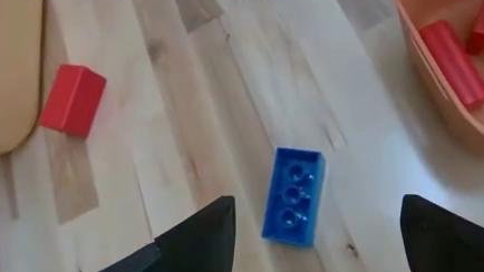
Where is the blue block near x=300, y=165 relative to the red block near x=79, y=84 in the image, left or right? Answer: Right
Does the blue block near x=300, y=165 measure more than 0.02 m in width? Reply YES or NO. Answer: YES
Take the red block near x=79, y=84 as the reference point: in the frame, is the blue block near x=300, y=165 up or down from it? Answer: Down
